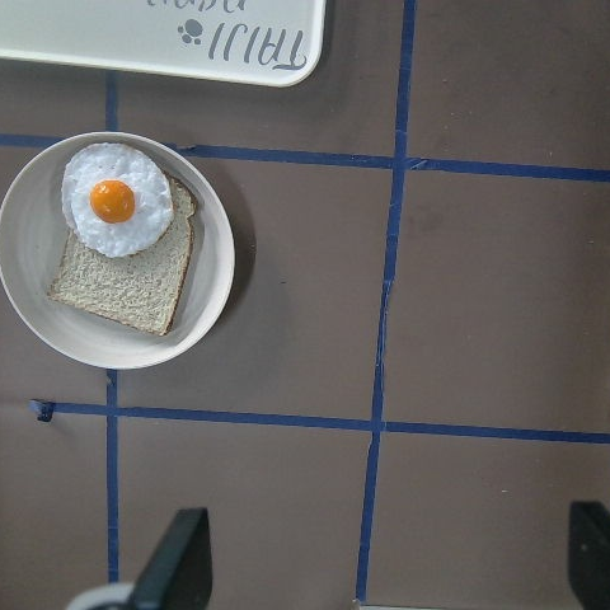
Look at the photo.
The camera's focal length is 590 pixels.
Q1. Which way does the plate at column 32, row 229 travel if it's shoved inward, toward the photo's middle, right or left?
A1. right

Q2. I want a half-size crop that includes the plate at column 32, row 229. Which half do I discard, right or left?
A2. right

